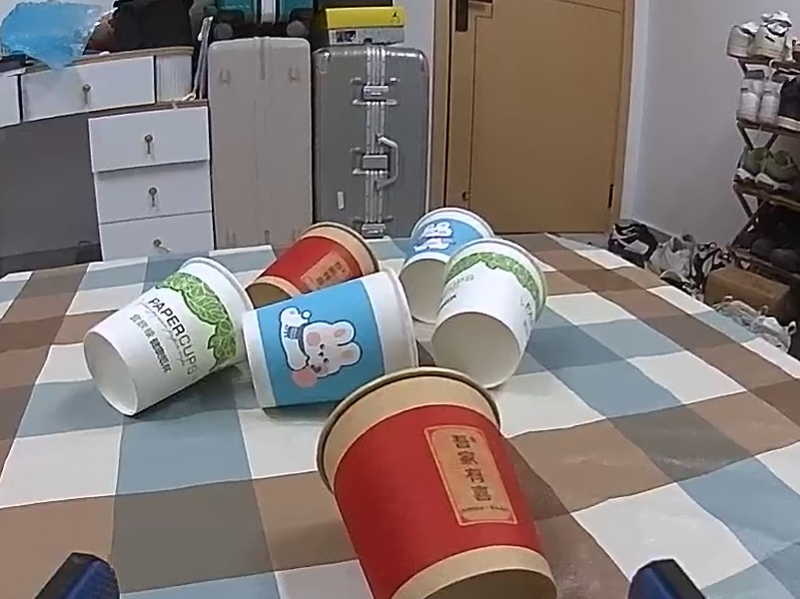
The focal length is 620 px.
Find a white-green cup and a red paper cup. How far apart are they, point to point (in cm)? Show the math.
White-green cup: at (169, 345), depth ≈ 31.7 cm
Red paper cup: at (438, 515), depth ≈ 17.5 cm
Gap across the image ≈ 14.1 cm
Depth gap = 31.7 − 17.5 = 14.2 cm
Straight-line distance = √(gap across the image² + depth gap²) = √(14.1² + 14.2²) = 20.0 cm
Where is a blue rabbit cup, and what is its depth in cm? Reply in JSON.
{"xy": [334, 350], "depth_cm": 31.1}
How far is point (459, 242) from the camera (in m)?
0.446
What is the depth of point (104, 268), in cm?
58.6
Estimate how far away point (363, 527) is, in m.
0.195
